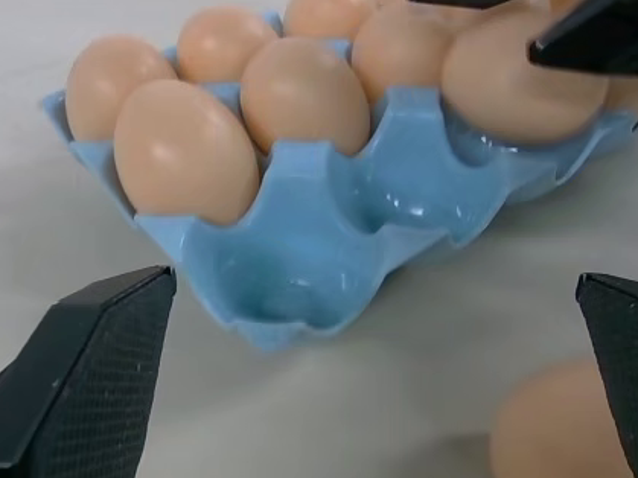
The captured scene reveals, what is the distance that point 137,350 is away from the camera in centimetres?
8.5

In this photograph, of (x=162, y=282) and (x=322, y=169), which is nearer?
(x=162, y=282)

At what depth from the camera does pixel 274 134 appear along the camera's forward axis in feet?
0.593

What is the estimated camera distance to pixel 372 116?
202 mm

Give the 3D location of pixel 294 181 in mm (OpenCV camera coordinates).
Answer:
(-7, -16, 166)

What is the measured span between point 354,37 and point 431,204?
0.074 metres

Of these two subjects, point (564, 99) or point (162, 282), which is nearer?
point (162, 282)

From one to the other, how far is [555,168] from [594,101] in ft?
0.076

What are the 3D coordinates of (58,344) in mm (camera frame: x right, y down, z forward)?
(-29, 12, 68)

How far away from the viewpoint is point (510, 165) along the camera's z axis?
17.4 cm

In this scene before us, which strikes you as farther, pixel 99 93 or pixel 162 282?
pixel 99 93

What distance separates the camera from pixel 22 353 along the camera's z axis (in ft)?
0.222

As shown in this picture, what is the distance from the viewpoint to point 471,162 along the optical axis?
18.7cm

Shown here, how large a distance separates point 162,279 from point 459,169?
0.375 feet

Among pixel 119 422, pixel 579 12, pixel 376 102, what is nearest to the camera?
pixel 119 422

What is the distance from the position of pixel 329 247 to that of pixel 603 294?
0.281 feet

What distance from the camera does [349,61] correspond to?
0.215 meters

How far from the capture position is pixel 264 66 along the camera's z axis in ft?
0.603

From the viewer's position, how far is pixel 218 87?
7.61 inches

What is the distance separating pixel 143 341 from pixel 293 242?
88mm

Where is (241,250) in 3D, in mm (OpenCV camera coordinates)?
(-22, 3, 169)

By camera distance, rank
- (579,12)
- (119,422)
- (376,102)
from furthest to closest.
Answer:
1. (376,102)
2. (579,12)
3. (119,422)

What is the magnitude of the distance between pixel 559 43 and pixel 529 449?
0.095 m
